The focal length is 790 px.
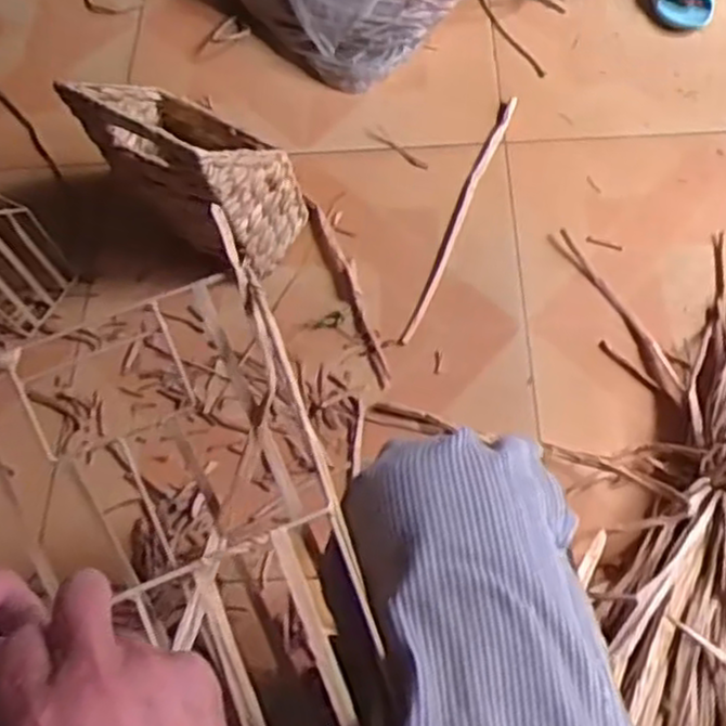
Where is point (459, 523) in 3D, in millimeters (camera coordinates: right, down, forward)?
(56, 89, 470)

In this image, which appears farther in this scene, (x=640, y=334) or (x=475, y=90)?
(x=475, y=90)

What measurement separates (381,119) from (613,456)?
58.1 centimetres

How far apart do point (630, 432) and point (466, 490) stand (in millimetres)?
547

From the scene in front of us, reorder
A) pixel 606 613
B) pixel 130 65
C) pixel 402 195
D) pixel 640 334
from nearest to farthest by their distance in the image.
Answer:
pixel 606 613 < pixel 640 334 < pixel 402 195 < pixel 130 65

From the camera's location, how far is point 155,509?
3.211 feet

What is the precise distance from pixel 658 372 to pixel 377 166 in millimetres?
479

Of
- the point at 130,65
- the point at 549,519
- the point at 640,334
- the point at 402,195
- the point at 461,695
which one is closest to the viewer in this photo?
the point at 461,695

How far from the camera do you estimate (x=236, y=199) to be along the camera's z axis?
2.964 feet

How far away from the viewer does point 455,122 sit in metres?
1.140

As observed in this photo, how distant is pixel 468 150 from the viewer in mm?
1123

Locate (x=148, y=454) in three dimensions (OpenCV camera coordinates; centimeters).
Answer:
(-25.5, 10.4, 99.5)

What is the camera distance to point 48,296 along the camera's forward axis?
1090 mm

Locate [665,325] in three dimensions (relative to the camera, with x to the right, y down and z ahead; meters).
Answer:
(0.388, -0.049, 1.000)

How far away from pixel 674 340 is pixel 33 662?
0.843 metres

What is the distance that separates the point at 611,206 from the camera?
1077 mm

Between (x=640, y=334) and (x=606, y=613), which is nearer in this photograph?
(x=606, y=613)

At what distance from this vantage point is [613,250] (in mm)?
1051

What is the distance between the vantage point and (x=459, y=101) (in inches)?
45.29

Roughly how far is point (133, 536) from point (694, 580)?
620 millimetres

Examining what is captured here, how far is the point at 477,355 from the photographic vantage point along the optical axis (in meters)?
1.022

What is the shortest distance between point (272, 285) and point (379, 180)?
22.2 centimetres

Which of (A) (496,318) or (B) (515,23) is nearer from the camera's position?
(A) (496,318)
